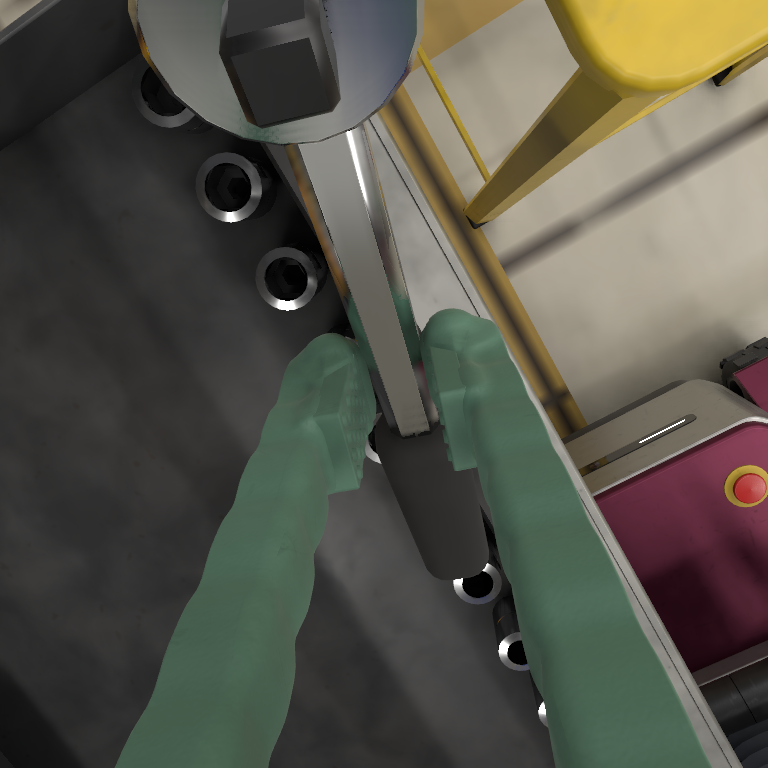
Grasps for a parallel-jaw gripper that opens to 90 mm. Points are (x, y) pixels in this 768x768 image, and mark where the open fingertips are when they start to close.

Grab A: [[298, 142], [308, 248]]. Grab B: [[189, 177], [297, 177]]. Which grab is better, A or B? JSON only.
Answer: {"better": "B", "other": "slips"}

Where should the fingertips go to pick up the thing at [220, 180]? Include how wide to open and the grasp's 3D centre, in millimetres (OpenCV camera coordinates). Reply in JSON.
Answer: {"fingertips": [[244, 134], [244, 239]], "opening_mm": 54, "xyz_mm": [-74, -103, 372]}

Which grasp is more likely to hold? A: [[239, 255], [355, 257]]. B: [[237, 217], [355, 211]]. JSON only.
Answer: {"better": "A", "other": "slips"}

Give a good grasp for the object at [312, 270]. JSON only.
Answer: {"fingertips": [[269, 228], [322, 315]]}

